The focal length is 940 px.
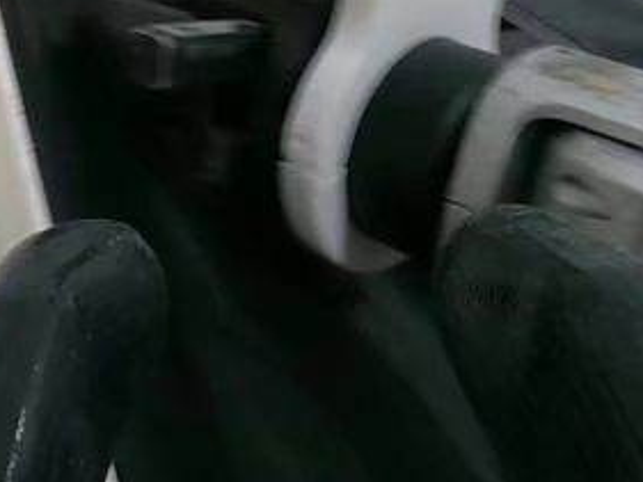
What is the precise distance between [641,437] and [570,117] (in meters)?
0.12

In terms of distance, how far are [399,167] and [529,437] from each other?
0.11 meters

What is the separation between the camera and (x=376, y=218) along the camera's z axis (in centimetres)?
19.5

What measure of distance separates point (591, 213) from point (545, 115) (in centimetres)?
2.0

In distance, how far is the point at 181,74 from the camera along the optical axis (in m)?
0.20

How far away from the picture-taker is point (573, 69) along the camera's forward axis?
7.09 inches

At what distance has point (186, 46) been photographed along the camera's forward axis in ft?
0.66

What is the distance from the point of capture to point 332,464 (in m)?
0.19

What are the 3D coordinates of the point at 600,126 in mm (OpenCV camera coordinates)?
(49, -21, 170)

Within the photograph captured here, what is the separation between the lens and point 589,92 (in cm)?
17.4

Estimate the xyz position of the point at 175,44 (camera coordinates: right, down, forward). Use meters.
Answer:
(-0.032, -0.043, 0.201)

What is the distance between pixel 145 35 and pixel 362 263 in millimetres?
71

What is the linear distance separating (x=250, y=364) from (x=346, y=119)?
0.184ft

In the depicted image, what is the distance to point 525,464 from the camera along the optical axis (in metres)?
0.09

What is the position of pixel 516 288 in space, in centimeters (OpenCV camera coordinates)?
(1.7, 0.4, 8.7)

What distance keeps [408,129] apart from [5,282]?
120 mm

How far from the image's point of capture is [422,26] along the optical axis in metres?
0.20

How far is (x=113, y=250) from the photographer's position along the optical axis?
0.294ft
